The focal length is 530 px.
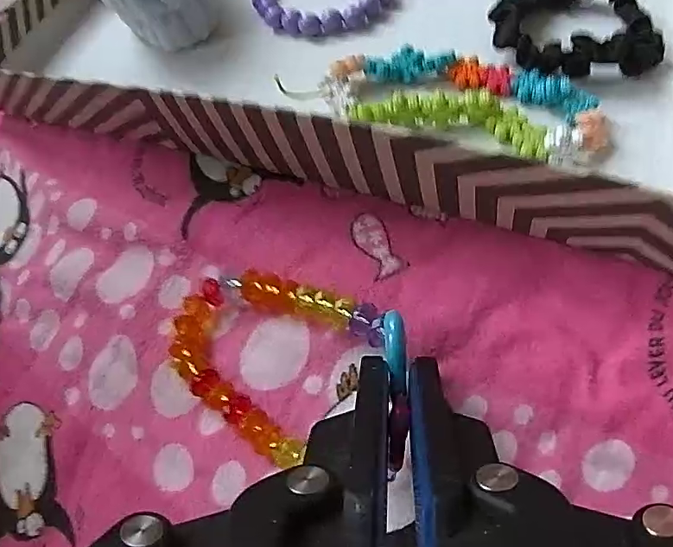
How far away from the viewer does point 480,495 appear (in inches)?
2.96

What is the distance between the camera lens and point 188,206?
0.596 feet

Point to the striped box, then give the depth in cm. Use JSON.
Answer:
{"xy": [467, 187], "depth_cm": 13.6}

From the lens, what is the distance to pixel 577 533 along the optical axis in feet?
0.21

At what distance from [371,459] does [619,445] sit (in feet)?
0.24

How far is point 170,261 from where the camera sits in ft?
0.56

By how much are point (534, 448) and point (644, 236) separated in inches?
2.45

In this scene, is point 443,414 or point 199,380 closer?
point 443,414

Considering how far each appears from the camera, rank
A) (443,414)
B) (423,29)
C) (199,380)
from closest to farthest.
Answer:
1. (443,414)
2. (199,380)
3. (423,29)

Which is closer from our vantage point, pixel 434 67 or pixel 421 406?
pixel 421 406

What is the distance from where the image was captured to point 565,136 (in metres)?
0.15

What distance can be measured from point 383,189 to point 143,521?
114 millimetres

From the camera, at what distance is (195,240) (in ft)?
0.57

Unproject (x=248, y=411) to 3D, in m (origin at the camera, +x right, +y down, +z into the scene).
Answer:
(-0.025, 0.038, 0.143)

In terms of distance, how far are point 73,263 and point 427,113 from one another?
137 millimetres

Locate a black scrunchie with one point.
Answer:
(578, 26)

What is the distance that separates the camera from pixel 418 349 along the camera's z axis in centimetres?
14.3

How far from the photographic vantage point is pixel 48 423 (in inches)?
6.12

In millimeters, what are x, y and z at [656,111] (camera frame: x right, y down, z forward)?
(112, -56, 157)
